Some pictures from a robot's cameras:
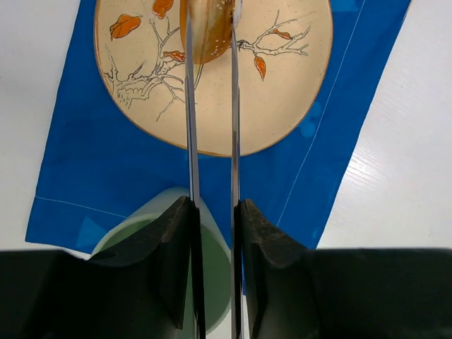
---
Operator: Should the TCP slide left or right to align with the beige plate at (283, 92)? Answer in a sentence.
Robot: I'm going with right.
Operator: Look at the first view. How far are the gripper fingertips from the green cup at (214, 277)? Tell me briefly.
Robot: 4.9 centimeters.
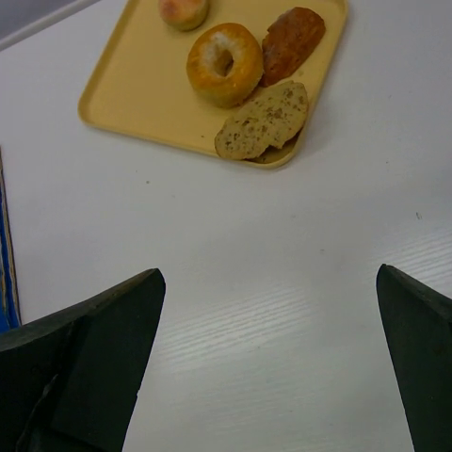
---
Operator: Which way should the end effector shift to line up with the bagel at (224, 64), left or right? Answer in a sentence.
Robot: That's left.
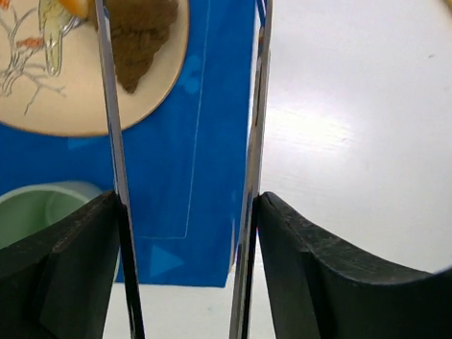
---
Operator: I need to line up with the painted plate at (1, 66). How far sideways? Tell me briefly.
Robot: Close to 16.5 centimeters left.
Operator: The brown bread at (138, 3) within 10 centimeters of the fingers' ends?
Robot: No
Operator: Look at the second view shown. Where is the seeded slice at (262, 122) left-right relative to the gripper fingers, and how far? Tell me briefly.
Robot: Estimate: 1.3 centimeters left.
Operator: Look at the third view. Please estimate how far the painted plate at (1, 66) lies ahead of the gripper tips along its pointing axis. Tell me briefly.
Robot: Approx. 17.6 centimeters.
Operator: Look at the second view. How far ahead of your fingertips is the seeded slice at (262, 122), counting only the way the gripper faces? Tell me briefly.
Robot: 22.7 centimeters ahead.
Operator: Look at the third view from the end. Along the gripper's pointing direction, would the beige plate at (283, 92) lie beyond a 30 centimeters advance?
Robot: No
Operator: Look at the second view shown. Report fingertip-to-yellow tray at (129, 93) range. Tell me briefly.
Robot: About 40.8 centimeters straight-line.
